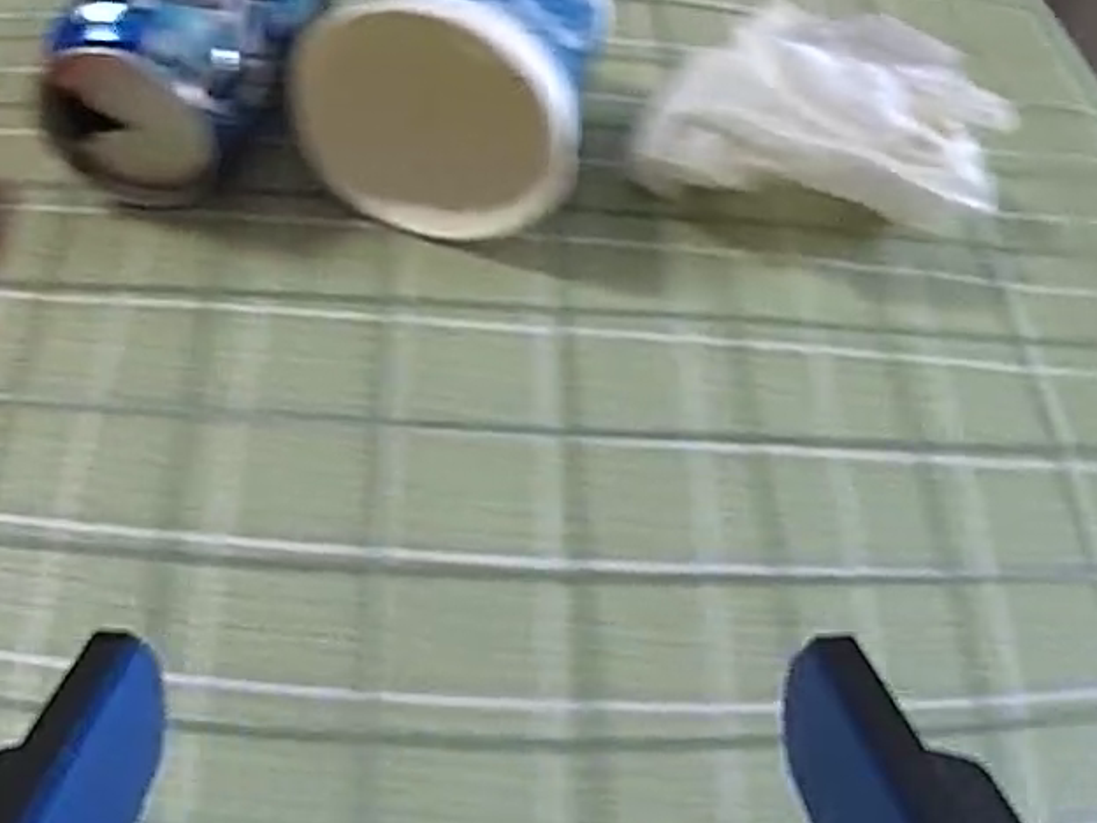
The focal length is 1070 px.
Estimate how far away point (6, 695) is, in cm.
20.2
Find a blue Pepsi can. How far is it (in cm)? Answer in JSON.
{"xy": [164, 65], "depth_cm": 25.3}
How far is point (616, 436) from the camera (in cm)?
25.5
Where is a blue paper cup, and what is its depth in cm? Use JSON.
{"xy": [438, 90], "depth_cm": 26.2}
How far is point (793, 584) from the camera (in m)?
0.232
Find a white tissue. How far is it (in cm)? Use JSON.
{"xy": [867, 113], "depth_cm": 26.6}
